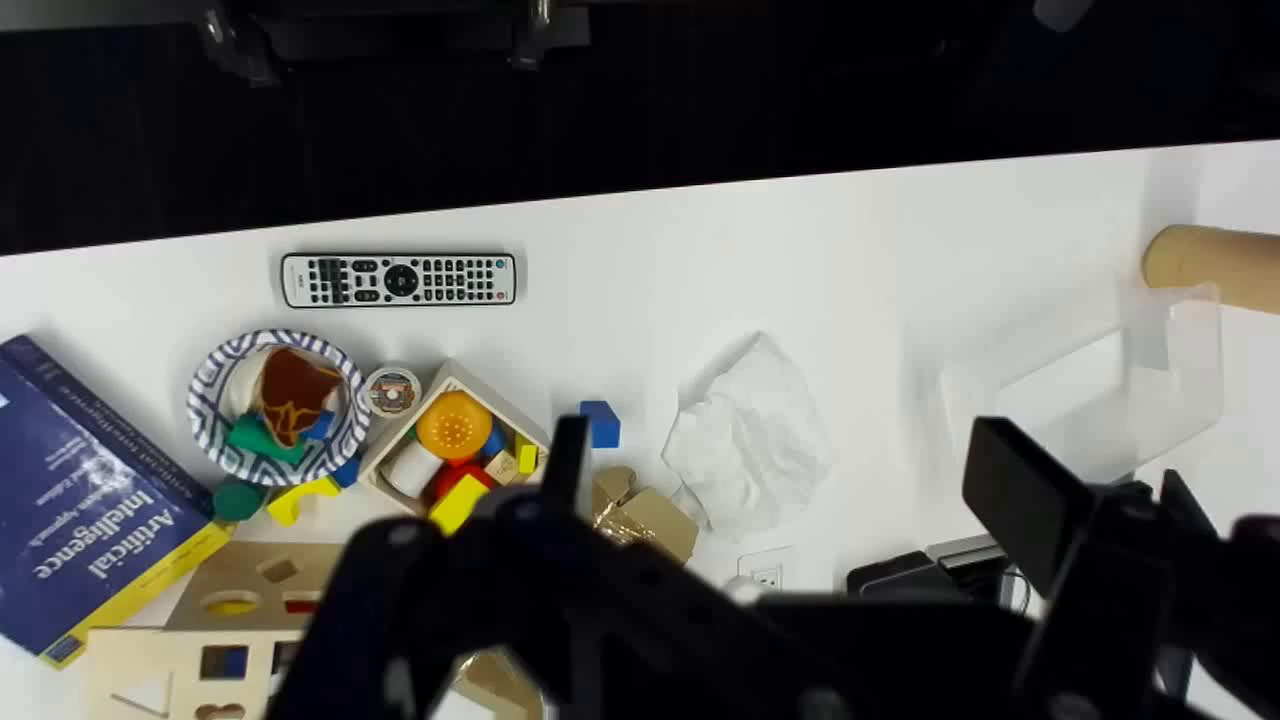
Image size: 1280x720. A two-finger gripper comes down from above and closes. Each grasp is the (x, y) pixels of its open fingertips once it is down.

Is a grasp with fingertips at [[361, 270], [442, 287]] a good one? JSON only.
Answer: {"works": false, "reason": "too_narrow"}

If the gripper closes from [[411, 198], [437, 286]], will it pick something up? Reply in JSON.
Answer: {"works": false, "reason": "finger_hits_object"}

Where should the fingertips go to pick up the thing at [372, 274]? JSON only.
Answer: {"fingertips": [[400, 240], [404, 317]]}

